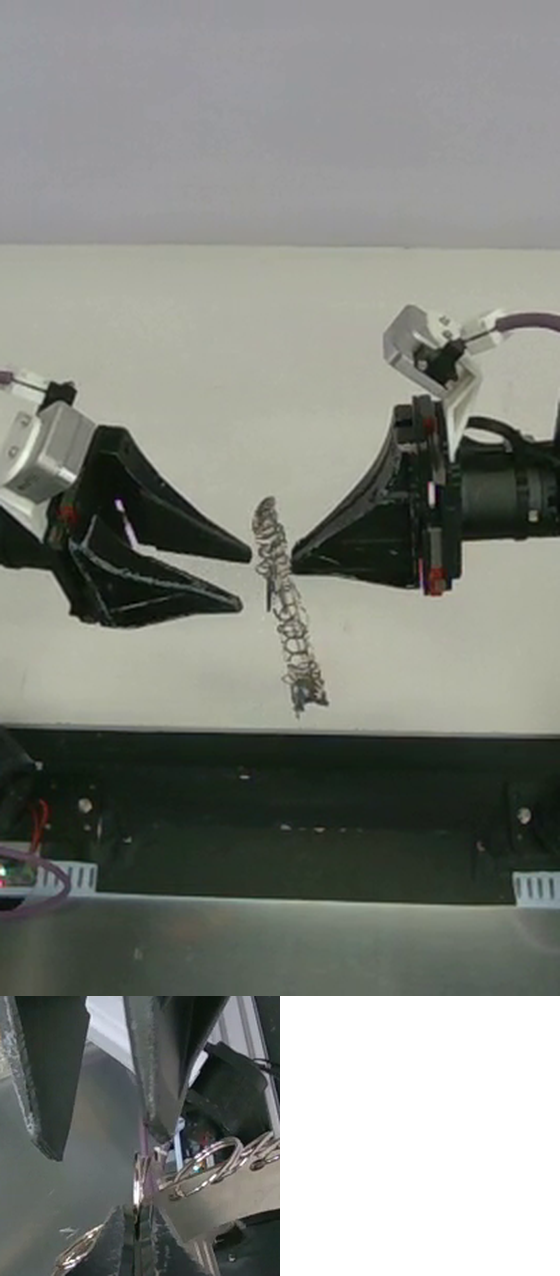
**Question:** Next: depth of the spot at (x=244, y=1002) minus depth of the spot at (x=165, y=1036).
a: 35.9 in b: 54.3 in c: 23.7 in
**Answer:** c: 23.7 in

**Question:** Please verify whether the lens is less than 20 in from the spot at (x=67, y=1202).
a: Yes b: No
**Answer:** b: No

**Question:** What's the distance to the spot at (x=2, y=1157) from the camera position?
a: 15.1 in b: 33.3 in
**Answer:** b: 33.3 in

**Question:** Tell me how far into the scene the spot at (x=22, y=1237) sits, measured from the camera.
a: 29.5 in b: 18.5 in
**Answer:** a: 29.5 in

